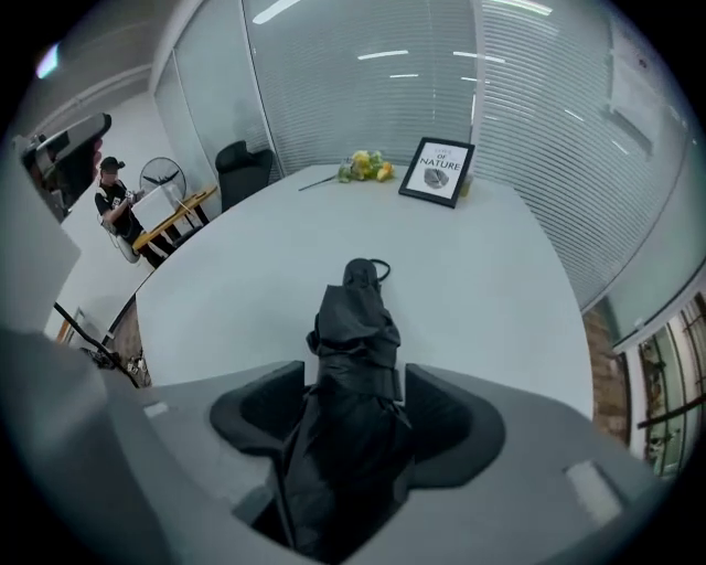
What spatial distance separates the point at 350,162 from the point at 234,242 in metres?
0.45

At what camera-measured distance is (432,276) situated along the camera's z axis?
0.22 meters

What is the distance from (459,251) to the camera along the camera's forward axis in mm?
253

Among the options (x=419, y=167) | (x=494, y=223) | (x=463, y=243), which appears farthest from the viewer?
(x=419, y=167)

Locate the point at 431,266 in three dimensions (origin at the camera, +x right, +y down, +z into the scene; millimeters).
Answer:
(116, -22, 236)

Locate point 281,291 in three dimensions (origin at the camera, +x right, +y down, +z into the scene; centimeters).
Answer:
(-10.8, 1.6, 23.6)

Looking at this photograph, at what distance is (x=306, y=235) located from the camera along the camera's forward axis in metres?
0.33

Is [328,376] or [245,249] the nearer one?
[328,376]

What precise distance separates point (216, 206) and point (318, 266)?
2.32m

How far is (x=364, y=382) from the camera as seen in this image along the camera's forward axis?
9.5 centimetres

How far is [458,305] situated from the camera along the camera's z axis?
0.621 feet

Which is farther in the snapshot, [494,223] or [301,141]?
[301,141]

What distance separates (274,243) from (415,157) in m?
0.44

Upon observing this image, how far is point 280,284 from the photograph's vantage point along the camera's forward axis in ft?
0.81

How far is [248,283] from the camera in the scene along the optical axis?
0.843 feet

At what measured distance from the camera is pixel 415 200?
392 mm

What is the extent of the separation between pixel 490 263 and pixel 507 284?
0.152ft

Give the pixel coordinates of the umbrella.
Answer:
[360, 331]
